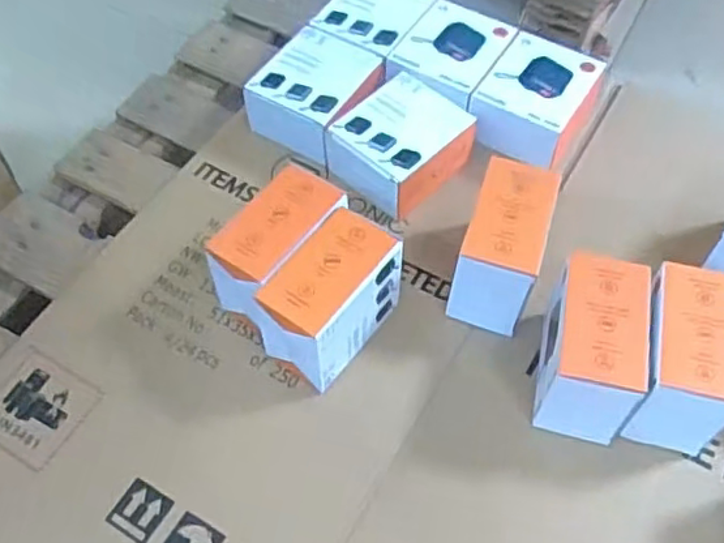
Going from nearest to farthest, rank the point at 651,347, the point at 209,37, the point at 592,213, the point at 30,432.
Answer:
1. the point at 651,347
2. the point at 30,432
3. the point at 592,213
4. the point at 209,37

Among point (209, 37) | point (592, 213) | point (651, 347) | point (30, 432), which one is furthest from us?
point (209, 37)

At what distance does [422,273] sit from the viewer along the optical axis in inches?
27.48

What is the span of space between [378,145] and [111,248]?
0.911 feet

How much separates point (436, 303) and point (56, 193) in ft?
1.363

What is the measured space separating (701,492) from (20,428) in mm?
556

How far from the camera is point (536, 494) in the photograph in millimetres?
595

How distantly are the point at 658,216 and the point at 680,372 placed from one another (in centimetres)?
21.5

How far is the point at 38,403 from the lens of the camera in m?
0.629

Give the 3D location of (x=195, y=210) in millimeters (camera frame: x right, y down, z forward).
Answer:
(-166, -60, 733)

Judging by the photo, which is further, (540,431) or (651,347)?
(540,431)

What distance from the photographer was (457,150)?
732 millimetres

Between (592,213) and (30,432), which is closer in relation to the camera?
(30,432)

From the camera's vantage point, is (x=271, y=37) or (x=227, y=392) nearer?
(x=227, y=392)

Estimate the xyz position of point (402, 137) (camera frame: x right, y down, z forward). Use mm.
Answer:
(39, -128, 705)

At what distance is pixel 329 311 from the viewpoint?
0.555 meters

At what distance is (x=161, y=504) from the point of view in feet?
1.910

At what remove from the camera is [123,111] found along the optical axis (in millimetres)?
834

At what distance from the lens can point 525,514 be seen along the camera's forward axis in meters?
0.589

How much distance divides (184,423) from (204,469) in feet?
0.144

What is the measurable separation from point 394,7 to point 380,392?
43.5 centimetres

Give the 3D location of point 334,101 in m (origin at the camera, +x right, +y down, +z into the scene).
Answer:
(-0.027, -0.170, 0.736)

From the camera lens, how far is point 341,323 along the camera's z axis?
57.1 cm
